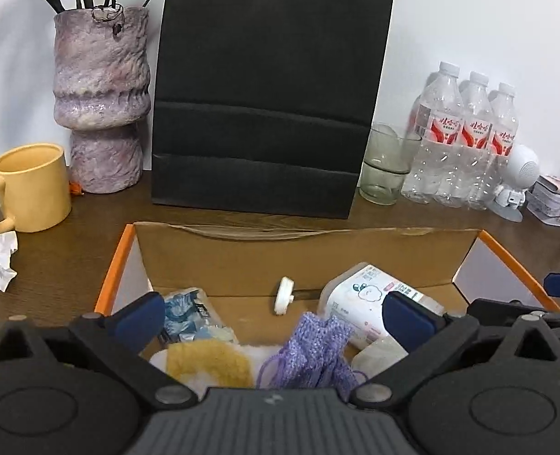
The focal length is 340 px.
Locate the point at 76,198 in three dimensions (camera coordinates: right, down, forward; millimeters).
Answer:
(-268, -35, 393)

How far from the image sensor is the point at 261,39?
1.085 ft

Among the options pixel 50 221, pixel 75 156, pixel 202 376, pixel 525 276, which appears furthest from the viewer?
pixel 75 156

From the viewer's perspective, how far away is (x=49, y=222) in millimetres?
328

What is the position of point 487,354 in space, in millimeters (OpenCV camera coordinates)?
(58, 36, 78)

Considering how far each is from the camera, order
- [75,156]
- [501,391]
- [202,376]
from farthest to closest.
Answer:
[75,156] → [202,376] → [501,391]

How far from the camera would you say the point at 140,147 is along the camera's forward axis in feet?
1.46

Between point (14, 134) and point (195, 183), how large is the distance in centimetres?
38.7

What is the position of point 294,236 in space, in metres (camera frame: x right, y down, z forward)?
(0.011, 0.007, 0.268)

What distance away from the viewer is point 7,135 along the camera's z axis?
452 mm

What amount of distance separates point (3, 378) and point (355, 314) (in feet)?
0.73

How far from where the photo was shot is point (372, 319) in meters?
0.23

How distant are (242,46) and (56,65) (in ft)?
0.76

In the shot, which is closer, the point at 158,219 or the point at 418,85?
the point at 158,219

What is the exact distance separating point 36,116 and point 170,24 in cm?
32.2

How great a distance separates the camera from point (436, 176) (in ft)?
1.65

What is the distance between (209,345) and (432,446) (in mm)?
149

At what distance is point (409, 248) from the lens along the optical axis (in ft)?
0.97

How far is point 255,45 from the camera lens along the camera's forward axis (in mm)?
334

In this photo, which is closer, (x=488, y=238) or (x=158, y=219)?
(x=488, y=238)

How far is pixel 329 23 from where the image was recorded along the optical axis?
0.32 metres

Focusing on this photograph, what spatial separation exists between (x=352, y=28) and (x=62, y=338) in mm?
379
